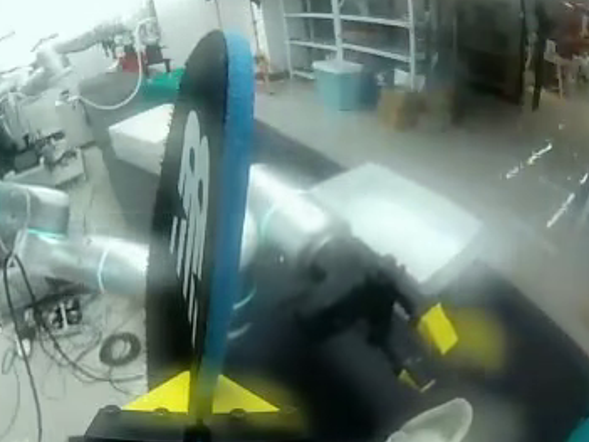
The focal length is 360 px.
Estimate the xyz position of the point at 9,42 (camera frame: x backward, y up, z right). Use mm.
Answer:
(-2518, 2033, -2867)

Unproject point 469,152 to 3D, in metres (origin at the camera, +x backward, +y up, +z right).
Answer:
(-3.046, 0.650, 1.692)

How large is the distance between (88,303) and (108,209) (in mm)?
975

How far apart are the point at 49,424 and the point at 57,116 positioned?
344.1cm

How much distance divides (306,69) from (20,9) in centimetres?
392.6

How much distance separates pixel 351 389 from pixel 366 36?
4.02 metres

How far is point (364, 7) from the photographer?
362.0cm

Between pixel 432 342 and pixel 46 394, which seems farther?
pixel 46 394

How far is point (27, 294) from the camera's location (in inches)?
59.54

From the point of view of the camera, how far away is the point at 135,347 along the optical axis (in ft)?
4.74

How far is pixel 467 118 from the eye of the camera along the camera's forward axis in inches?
147.62

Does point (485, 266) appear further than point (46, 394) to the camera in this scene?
No

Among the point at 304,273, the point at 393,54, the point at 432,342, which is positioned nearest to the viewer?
the point at 432,342

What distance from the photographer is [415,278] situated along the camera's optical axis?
610 millimetres

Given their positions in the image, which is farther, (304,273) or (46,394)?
(46,394)

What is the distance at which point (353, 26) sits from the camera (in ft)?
12.23

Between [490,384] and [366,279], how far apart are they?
0.41 m

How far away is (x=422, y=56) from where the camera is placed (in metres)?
3.14

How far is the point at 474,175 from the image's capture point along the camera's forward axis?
8.833 ft

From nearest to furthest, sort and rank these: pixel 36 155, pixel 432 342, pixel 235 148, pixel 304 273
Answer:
pixel 235 148, pixel 432 342, pixel 304 273, pixel 36 155

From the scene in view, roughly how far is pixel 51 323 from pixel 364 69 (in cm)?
388.3

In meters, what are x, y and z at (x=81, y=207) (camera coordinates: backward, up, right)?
(-2.459, 0.127, -1.683)

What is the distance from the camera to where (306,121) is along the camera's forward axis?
3623 mm
